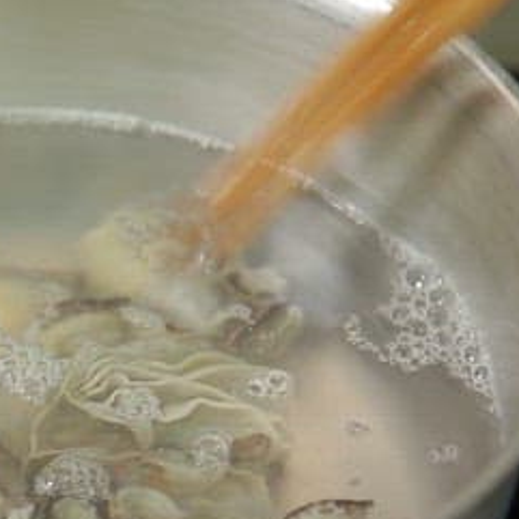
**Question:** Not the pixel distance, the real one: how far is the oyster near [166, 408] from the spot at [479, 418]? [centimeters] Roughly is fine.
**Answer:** approx. 6 centimeters

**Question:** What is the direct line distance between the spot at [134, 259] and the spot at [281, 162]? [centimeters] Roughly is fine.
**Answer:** approx. 3 centimeters

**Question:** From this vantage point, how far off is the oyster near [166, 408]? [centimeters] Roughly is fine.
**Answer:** approx. 57 centimeters

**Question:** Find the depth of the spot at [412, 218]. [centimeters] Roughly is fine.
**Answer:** approx. 60 centimeters

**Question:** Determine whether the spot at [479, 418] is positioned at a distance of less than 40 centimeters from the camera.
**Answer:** no

